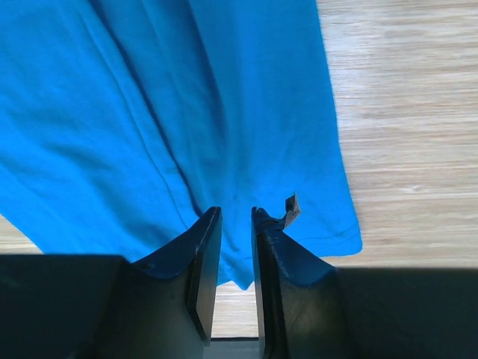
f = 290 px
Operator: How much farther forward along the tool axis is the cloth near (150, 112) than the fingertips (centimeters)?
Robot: Approximately 4.3 centimeters.
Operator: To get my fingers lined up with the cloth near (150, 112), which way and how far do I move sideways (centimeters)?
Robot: Left: 4.5 centimeters.
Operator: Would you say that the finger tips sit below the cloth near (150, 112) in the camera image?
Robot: Yes.
